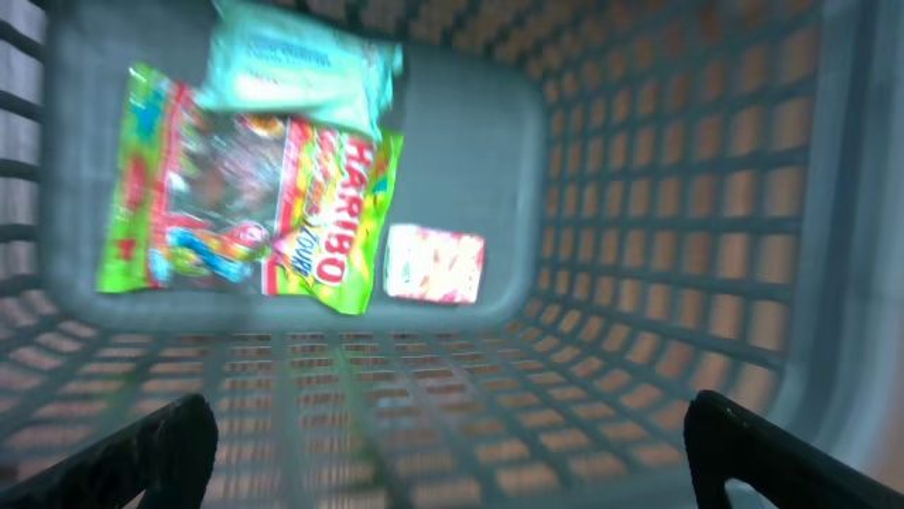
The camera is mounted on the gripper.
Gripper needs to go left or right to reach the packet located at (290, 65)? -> Left
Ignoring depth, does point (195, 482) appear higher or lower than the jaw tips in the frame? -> Lower
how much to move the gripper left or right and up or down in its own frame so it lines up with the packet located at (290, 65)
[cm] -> Left: 10.5 cm, up: 5.2 cm
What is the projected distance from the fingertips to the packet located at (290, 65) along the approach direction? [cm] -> Roughly 24.7 cm
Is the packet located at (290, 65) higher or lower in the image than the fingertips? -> Higher
